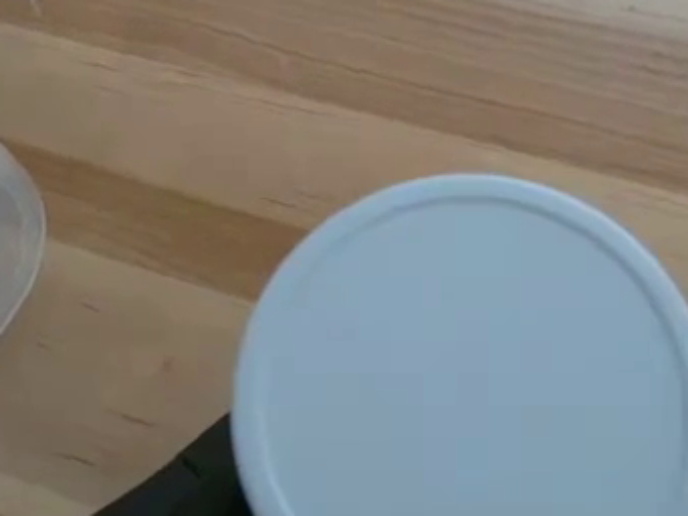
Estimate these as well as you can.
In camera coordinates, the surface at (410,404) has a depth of 6.1 centimetres.
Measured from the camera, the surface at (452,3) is 13.9 centimetres away.
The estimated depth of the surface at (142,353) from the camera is 12.3 centimetres.
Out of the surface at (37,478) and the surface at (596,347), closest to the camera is the surface at (596,347).
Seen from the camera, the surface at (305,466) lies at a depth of 6.1 centimetres.
